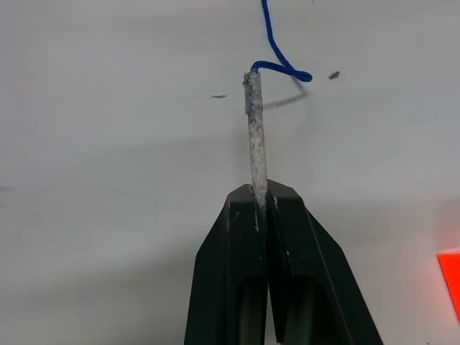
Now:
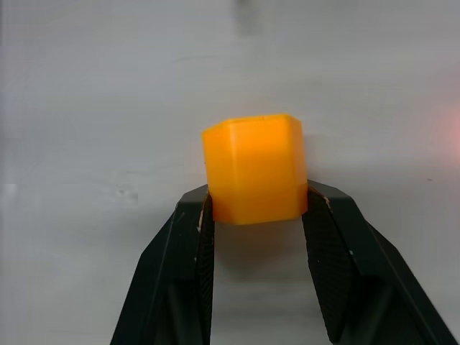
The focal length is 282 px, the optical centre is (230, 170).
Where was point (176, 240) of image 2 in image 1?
on the gripper
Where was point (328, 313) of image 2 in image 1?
on the gripper
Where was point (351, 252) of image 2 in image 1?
on the gripper
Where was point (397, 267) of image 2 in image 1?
on the gripper
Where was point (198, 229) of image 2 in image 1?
on the gripper
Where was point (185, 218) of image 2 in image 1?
on the gripper
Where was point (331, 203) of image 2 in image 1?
on the gripper
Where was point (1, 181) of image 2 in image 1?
out of view
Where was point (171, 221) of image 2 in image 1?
on the gripper
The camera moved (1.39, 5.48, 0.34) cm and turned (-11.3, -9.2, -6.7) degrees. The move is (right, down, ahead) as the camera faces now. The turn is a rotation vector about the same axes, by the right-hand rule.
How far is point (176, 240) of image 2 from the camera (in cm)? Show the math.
In image 1: it moves with the camera, so can't triangulate
Depth by eye ~ 6.5 cm
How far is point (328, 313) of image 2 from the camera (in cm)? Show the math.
In image 1: it moves with the camera, so can't triangulate
Depth by eye ~ 7.2 cm
